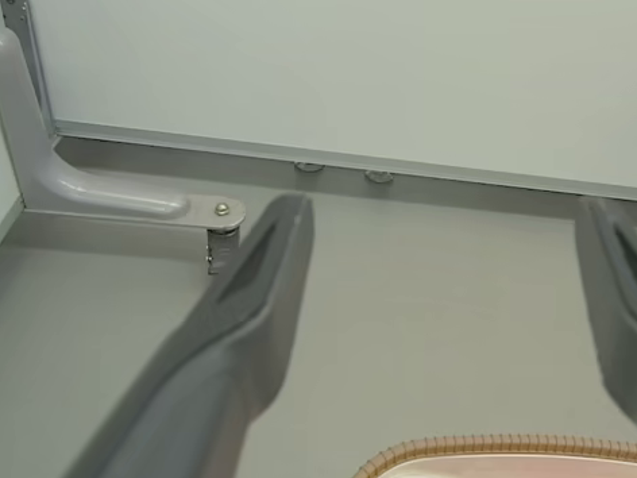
the spot at pixel 603,277 distance from viewpoint: 3.4 inches
camera-to-spot at pixel 435,382 distance: 26.0 inches
range the spot at pixel 134,239 to the spot at pixel 435,382: 14.5 inches
the spot at pixel 69,137 z distance from camera: 32.6 inches
true distance the spot at pixel 603,277 to the spot at pixel 69,137: 32.4 inches
closer one (the spot at pixel 367,397, the spot at pixel 134,239): the spot at pixel 367,397
